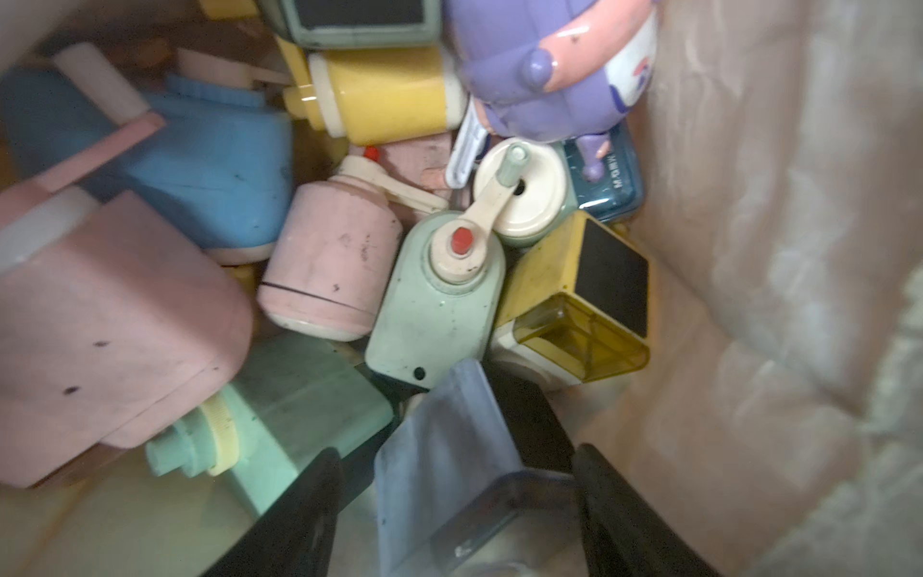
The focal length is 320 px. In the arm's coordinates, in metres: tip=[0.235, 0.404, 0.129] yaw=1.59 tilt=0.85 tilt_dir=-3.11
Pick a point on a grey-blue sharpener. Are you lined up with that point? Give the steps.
Grey-blue sharpener: pixel (440, 430)
Where the gripper would land if it went straight down: (459, 463)
Gap right in the picture ≈ -0.008 m
Gap up in the picture ≈ 0.009 m
Picture right, in the arm's axes = (cos(yaw), sin(yaw)) = (cos(1.59), sin(1.59)) = (-0.019, 1.000)
Picture up, in the arm's axes = (-sin(yaw), cos(yaw)) = (-1.000, -0.019)
Move = gap right × picture right + gap up × picture up = -0.008 × (-0.019, 1.000) + 0.009 × (-1.000, -0.019) = (-0.009, -0.008) m
Goal = tip + move = (0.235, 0.404) + (-0.009, -0.008) = (0.226, 0.396) m
Distance to move = √((-0.009)² + (-0.008)²) = 0.012 m
Lined up (within 0.02 m)? 0.012 < 0.02, so yes
